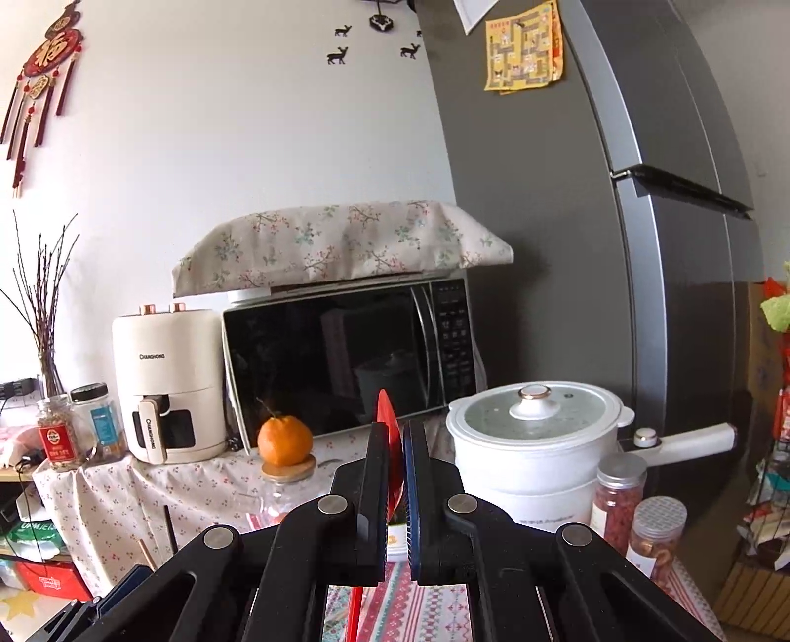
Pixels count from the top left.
Question: which one is more distant the orange or the microwave
Answer: The microwave.

Question: For a two-finger grasp, how wide is the microwave, in cm?
Answer: 26.4 cm.

Question: Compute the depth of the grey fridge in camera coordinates. In cm, please.
Answer: 51.6 cm.

Question: quick check: the white air fryer or the white pot closer to cam?
Answer: The white pot.

Question: Range to the bench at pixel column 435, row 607, in cm?
Answer: 33.3 cm.

